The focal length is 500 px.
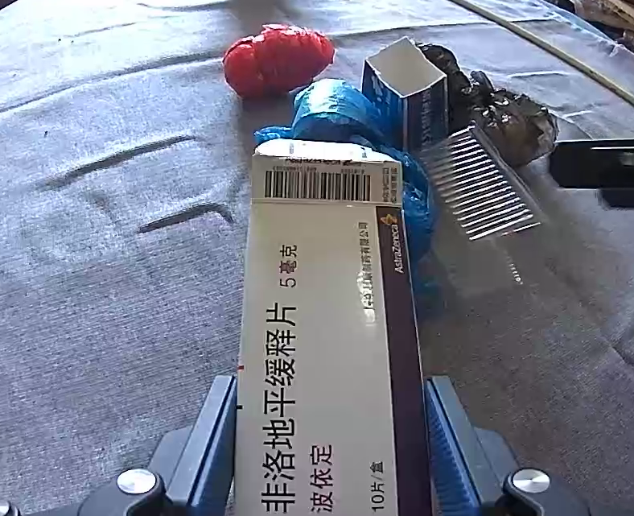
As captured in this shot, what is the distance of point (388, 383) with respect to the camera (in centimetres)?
11.3

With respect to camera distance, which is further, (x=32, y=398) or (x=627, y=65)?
(x=627, y=65)

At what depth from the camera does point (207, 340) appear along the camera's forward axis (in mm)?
220

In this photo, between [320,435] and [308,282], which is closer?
[320,435]

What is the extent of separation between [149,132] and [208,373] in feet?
0.609

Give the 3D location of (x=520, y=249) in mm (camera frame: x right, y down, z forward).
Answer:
(120, -5, 274)

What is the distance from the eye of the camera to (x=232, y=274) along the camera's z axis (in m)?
0.245

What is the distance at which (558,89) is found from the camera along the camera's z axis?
419mm

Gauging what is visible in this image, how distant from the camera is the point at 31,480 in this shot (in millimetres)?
165

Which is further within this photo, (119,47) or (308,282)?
(119,47)

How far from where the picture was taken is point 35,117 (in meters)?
0.323

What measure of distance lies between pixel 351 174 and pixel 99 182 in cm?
19.8

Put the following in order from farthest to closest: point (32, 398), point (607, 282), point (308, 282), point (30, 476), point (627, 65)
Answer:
point (627, 65) > point (607, 282) > point (32, 398) > point (30, 476) > point (308, 282)

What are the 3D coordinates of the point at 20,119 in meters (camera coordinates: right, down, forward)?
(-0.229, -0.107, 0.321)

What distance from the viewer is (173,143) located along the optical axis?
309mm

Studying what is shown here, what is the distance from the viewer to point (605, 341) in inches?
9.27

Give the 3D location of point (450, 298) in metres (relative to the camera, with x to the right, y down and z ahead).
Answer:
(0.069, 0.021, 0.247)

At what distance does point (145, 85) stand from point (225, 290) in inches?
8.32

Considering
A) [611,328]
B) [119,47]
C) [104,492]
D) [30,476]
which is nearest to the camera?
[104,492]

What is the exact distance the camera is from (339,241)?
137mm

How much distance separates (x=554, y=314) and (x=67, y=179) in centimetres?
30.0

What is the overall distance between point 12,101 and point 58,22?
0.162 metres

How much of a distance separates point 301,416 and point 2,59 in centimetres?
47.5
